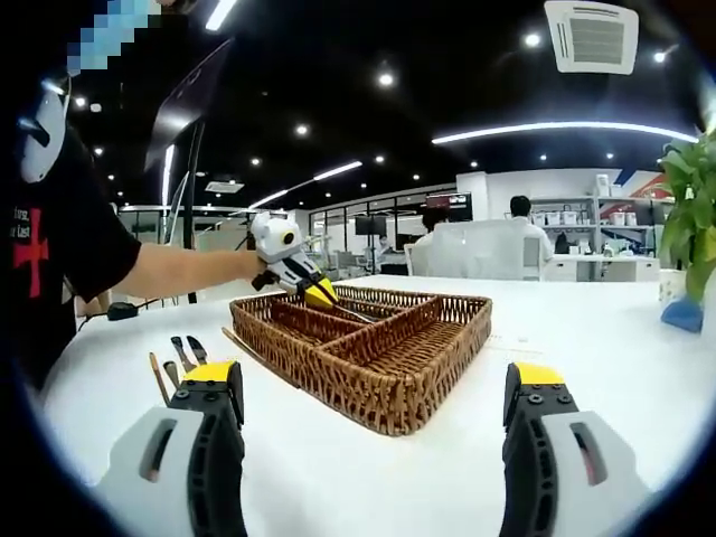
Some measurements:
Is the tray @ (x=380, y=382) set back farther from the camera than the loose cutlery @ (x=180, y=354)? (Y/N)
N.
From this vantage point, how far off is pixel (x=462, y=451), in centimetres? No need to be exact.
It's about 12 cm away.
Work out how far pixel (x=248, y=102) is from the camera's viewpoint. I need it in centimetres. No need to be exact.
About 222 cm.
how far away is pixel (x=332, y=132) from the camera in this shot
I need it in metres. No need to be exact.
Around 3.28 m.
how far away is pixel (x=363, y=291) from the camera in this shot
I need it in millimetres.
483 mm, roughly.
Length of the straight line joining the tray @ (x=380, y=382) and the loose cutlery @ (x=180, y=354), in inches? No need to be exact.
About 12 in.
